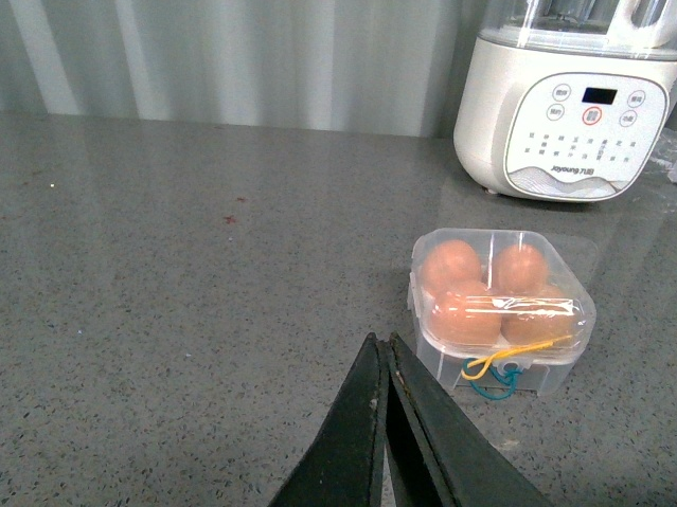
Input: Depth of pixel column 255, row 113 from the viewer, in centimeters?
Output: 70.8 cm
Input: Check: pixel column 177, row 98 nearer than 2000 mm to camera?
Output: yep
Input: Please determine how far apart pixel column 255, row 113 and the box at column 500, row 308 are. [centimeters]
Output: 58.9 cm
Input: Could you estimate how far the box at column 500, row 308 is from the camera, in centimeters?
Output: 23.2 cm
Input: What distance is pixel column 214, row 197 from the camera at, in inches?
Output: 18.4 in
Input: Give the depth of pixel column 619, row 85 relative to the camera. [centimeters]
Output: 40.6 cm
